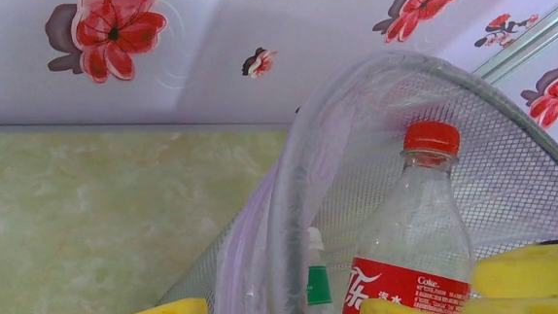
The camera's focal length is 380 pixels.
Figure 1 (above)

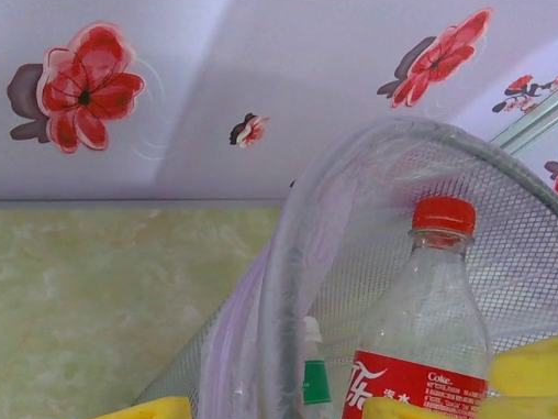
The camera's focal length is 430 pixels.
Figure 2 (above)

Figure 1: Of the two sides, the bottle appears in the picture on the right.
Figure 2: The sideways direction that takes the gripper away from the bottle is left.
